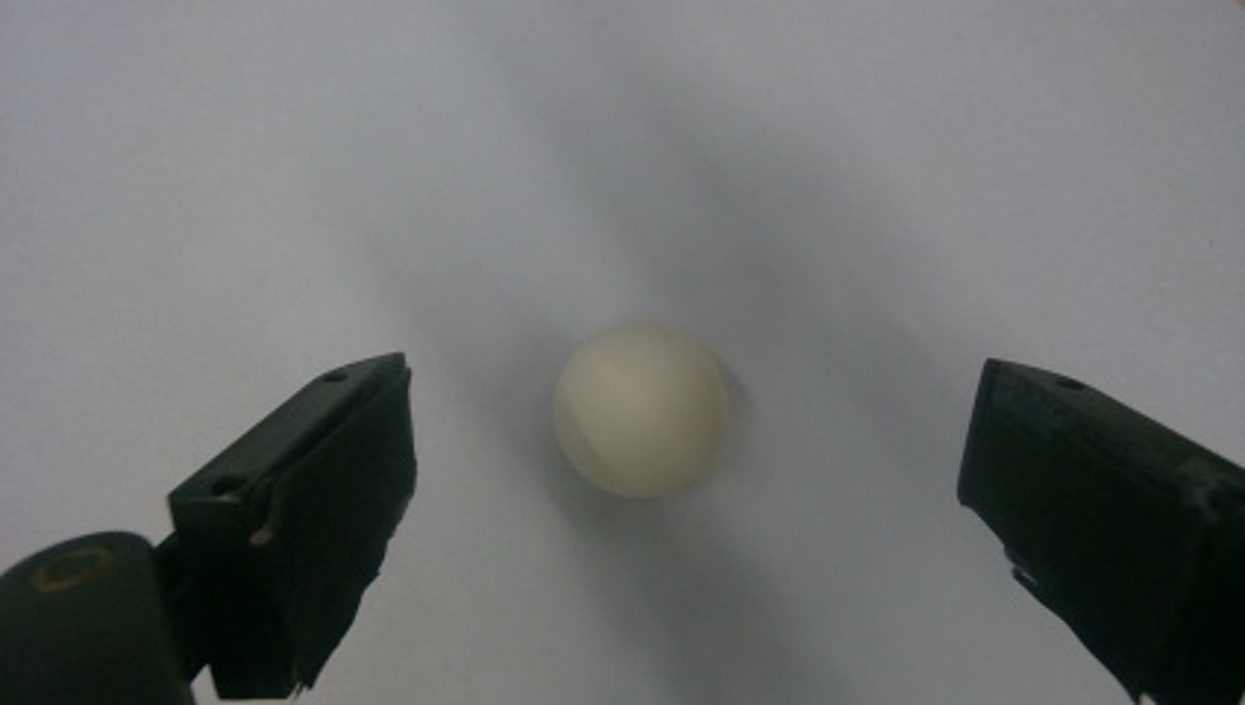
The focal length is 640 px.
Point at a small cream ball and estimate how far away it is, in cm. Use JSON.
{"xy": [641, 409], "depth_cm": 13.2}
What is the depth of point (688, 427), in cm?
13.3
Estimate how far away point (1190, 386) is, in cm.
18.8
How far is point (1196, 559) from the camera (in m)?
0.062
